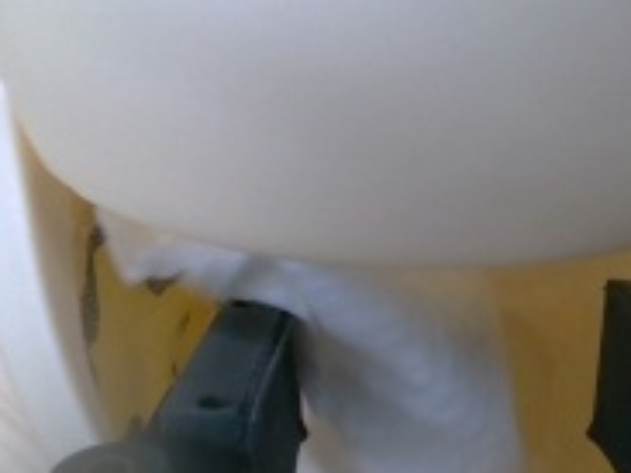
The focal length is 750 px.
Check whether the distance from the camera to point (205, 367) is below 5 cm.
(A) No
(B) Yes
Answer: A
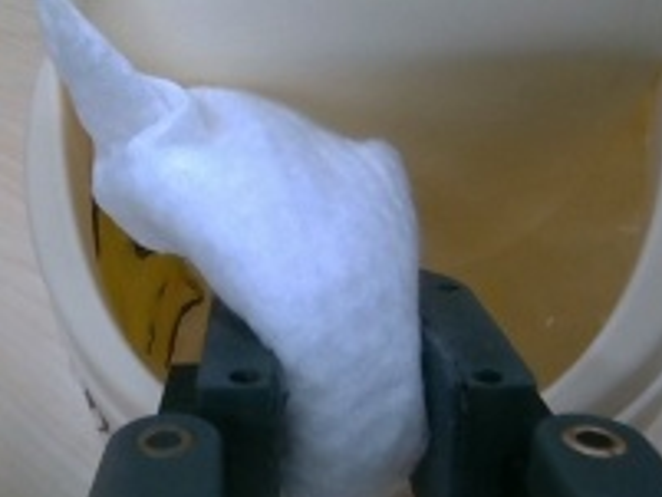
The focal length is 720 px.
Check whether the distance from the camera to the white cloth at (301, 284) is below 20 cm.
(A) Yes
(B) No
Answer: A
